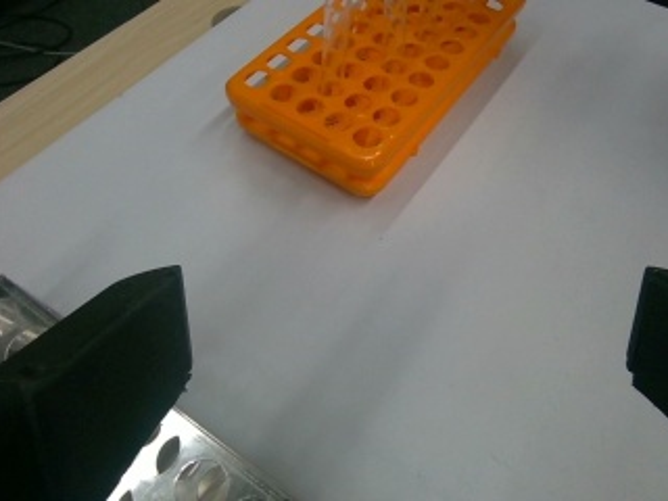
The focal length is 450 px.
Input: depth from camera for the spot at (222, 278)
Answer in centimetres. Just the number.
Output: 28.9
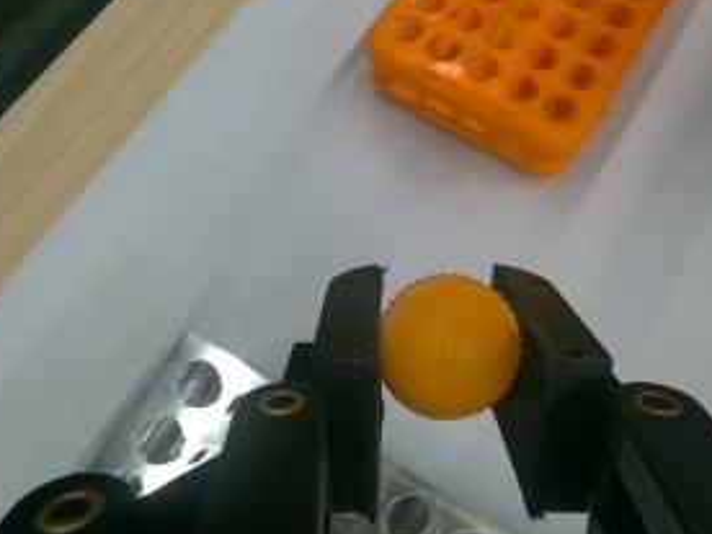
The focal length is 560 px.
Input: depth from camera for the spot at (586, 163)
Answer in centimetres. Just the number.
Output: 31.2
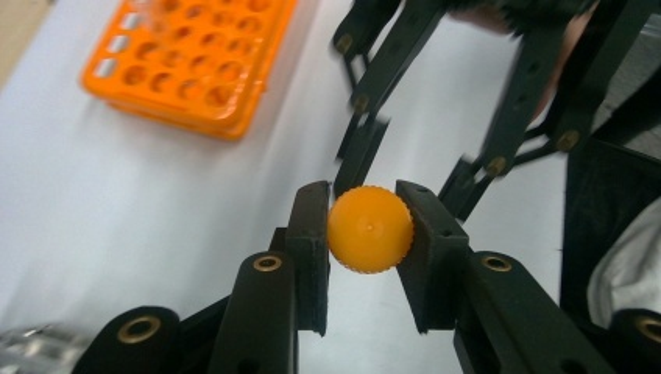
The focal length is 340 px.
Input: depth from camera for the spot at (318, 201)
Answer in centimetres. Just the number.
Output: 9.4
